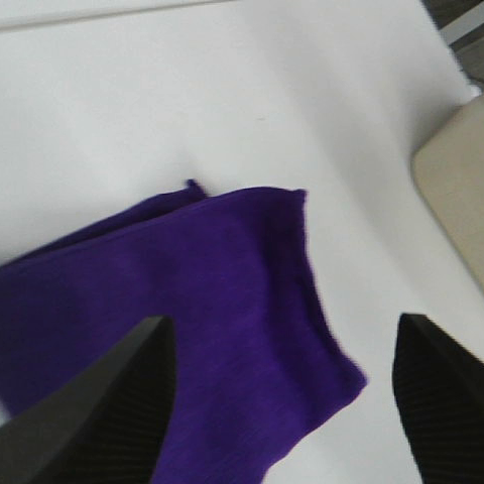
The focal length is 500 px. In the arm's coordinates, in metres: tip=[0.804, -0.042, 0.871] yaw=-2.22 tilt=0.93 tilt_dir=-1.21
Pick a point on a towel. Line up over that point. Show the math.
Towel: at (219, 264)
Going straight down, the gripper lands at: (90, 383)
Error right in the picture: about 0.055 m
Error up in the picture: about 0.065 m
Picture right, in the arm's axes = (cos(yaw), sin(yaw)) = (cos(-2.22), sin(-2.22)) = (-0.605, -0.797)
Picture up, in the arm's axes = (-sin(yaw), cos(yaw)) = (0.797, -0.605)
Move = error right * picture right + error up * picture up = 0.055 * (-0.605, -0.797) + 0.065 * (0.797, -0.605) = (0.019, -0.083) m
Target = tip + move = (0.804, -0.042) + (0.019, -0.083) = (0.823, -0.125) m
Length of the move = sqrt(0.019^2 + (-0.083)^2) = 0.085 m
Already lined up (within 0.02 m)? 0.085 >= 0.02, so no
